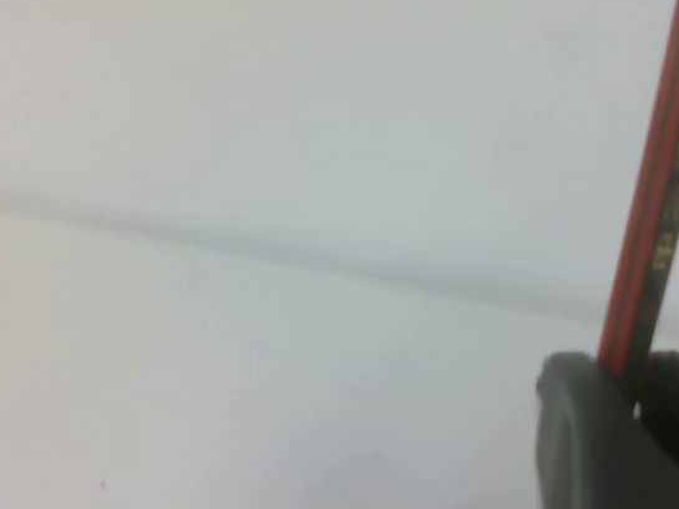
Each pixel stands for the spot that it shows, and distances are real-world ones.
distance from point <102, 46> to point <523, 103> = 31.0 cm.
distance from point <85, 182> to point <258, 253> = 16.7 cm.
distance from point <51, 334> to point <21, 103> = 23.0 cm.
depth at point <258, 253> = 58.3 cm.
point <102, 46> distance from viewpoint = 56.0 cm.
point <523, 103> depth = 45.5 cm.
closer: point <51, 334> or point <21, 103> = Point <51, 334>.
